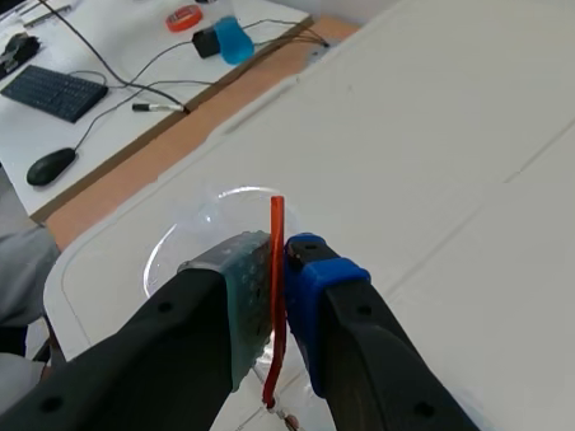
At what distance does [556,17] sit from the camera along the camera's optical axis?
446mm

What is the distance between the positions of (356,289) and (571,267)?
248 millimetres

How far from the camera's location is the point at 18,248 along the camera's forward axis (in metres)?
1.219

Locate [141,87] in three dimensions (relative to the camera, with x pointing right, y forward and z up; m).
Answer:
(-0.304, 1.083, 0.269)

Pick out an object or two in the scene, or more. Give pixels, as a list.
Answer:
- thin orange handle [277,244]

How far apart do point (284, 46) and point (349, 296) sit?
1.036 meters

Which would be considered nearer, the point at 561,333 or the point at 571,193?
the point at 561,333

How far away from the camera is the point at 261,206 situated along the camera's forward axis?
0.418 metres

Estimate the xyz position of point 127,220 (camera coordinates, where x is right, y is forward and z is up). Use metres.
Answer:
(-0.145, 0.466, -0.005)

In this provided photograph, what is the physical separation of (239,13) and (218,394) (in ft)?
4.043

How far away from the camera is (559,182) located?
12.97 inches

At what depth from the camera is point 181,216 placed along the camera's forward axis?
44.5 cm

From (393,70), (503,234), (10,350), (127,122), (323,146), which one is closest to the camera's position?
(503,234)

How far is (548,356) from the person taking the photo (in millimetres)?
258

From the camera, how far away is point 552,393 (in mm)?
245

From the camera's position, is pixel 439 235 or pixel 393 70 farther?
pixel 393 70

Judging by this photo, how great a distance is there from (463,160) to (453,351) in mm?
158

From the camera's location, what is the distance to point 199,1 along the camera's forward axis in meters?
0.987
